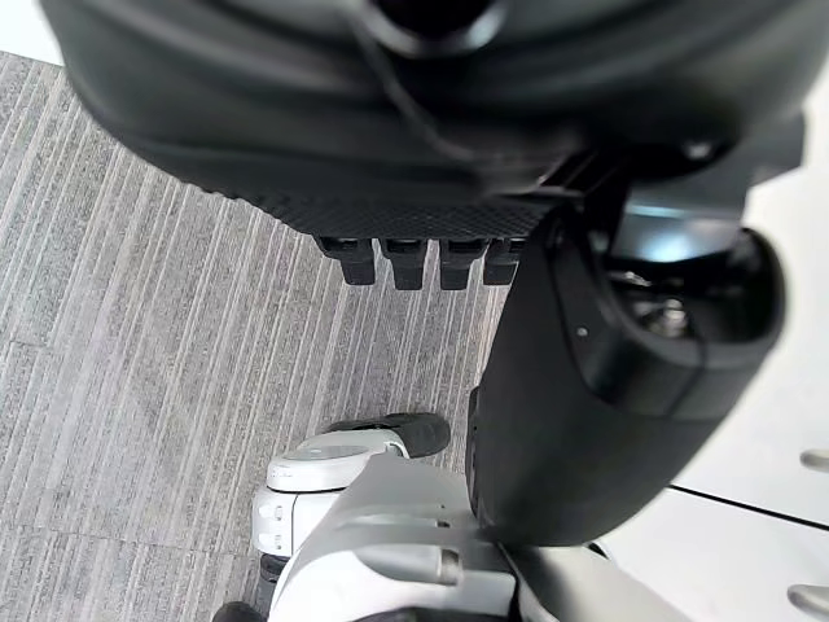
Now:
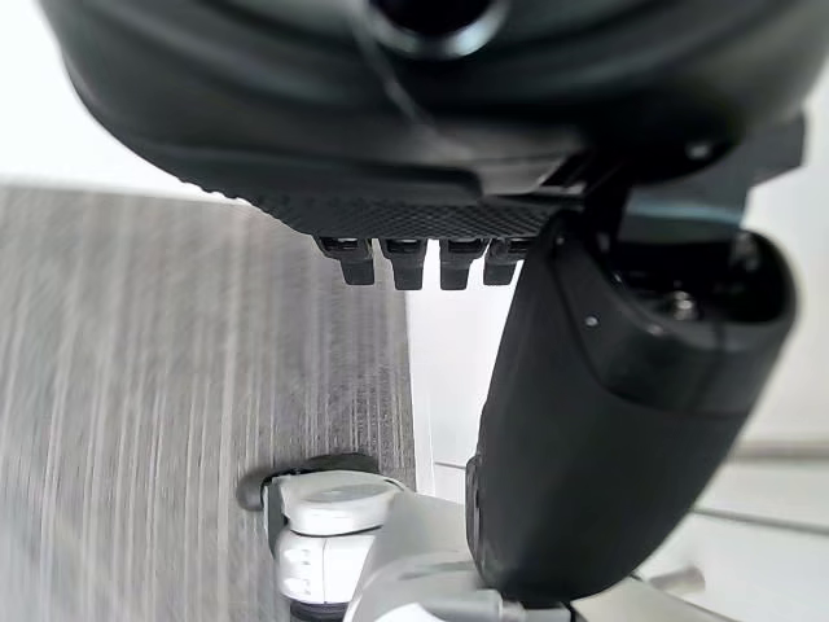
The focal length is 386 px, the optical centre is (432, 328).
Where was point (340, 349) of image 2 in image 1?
[438, 313]
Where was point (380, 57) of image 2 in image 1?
on the gripper
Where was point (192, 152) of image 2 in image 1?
on the gripper
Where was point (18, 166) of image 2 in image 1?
hidden
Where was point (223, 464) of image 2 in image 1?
[318, 390]
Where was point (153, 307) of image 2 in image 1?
[287, 236]
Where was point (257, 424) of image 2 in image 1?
[353, 362]
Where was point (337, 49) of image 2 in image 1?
on the gripper
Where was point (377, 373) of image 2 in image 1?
[467, 344]
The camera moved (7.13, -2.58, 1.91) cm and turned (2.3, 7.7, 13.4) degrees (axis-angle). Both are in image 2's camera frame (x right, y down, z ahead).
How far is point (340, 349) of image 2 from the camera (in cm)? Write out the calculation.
Match in image 1: (438, 313)
Lens distortion: small
Corrected for the turn = (438, 313) rotated by (-2.3, -7.7, -13.4) degrees = (385, 333)
Disparity in x = 385 − 340 = 45 px
Pixels from centre = 385 − 432 = -47 px
Depth = (focal length × move right − pixels from centre × move ahead) ÷ disparity = (386 × 7.13 − (-47) × 1.91) ÷ 45 = (2752.18 − (-89.77)) ÷ 45 = 2841.95 ÷ 45 = 63.2 cm
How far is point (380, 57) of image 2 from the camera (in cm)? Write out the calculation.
Match in image 1: it moves with the camera, so can't triangulate
Estimated depth ≈ 4.1 cm
